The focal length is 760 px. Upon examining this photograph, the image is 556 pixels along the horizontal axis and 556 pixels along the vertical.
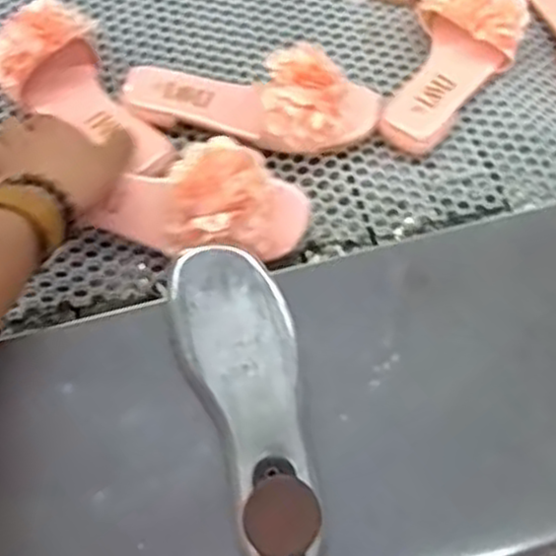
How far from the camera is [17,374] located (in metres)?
0.565

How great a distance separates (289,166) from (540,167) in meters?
0.236

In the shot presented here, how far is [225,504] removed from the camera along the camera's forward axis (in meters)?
0.547

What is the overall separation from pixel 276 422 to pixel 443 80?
1.209ft

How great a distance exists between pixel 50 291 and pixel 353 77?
35.8 centimetres

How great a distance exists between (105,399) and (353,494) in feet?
0.629

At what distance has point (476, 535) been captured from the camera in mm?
527

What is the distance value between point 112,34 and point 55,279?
28.2 cm

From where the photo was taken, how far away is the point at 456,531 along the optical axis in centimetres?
53.0

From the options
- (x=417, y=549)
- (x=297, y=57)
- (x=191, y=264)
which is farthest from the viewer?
(x=297, y=57)

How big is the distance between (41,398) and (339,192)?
30.5 cm

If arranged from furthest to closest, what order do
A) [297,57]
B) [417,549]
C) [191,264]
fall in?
1. [297,57]
2. [191,264]
3. [417,549]

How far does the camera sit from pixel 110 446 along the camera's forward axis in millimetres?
559

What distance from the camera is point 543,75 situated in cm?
74.3

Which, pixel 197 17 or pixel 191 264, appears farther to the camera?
pixel 197 17

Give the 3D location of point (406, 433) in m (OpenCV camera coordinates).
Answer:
(0.095, 0.114, 0.563)

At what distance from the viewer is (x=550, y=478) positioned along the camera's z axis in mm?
542

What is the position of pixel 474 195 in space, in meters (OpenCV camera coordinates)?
(0.182, -0.076, 0.691)

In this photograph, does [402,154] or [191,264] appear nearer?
[191,264]

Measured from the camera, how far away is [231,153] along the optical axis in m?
0.612

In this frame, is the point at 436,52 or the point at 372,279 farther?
the point at 436,52

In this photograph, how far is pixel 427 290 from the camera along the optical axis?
592 millimetres

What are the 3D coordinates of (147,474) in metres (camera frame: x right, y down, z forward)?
(-0.093, 0.139, 0.554)
